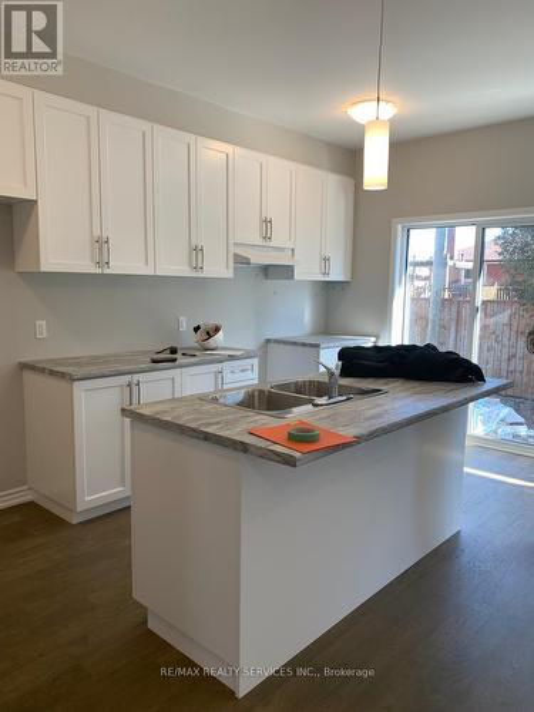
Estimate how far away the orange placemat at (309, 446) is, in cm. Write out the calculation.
Endpoints: (249, 430), (355, 440)
Actual size: about 34.8 cm
Size in pixels = sqrt((355 - 249)^2 + (440 - 430)^2) = 106 px
Focal length: about 530 px
Distance = focal length * actual size / size in pixels = 530 * 34.8 / 106 = 174.0 cm
